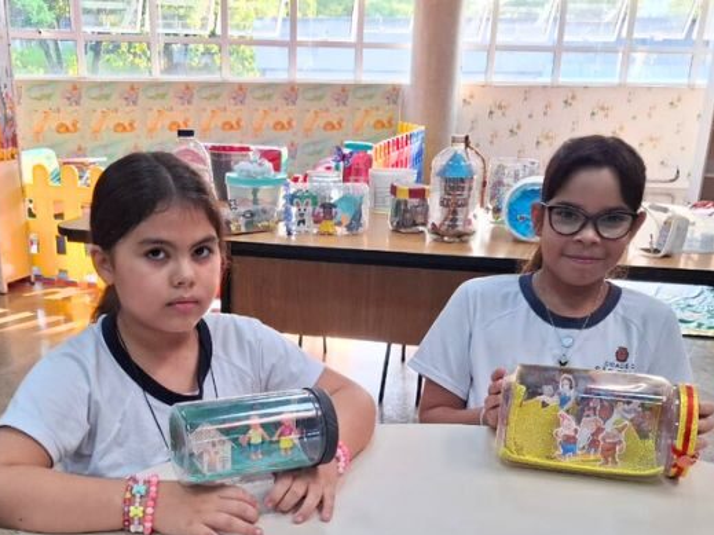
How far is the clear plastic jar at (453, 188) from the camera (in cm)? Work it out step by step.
Edge pixels: (460, 135), (452, 241)
True span ~ 36.6 cm
Span in pixels = sqrt((460 - 452)**2 + (241 - 135)**2) = 106 px
Focal length ~ 710 px
Depth = focal length * true span / span in pixels = 710 * 36.6 / 106 = 245.2 cm
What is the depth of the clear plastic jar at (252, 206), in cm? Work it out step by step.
Edge pixels: (233, 172), (233, 233)
True span ~ 21.6 cm
Span in pixels = 233 - 172 = 61 px
Depth = focal length * true span / span in pixels = 710 * 21.6 / 61 = 251.4 cm
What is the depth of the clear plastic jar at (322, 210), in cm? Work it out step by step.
Edge pixels: (284, 208), (368, 209)
True span ~ 28.7 cm
Span in pixels = sqrt((368 - 284)**2 + (209 - 208)**2) = 84 px
Depth = focal length * true span / span in pixels = 710 * 28.7 / 84 = 242.6 cm
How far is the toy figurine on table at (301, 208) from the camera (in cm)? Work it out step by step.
Edge pixels: (301, 186), (301, 233)
True span ~ 15.9 cm
Span in pixels = 233 - 186 = 47 px
Depth = focal length * true span / span in pixels = 710 * 15.9 / 47 = 240.2 cm
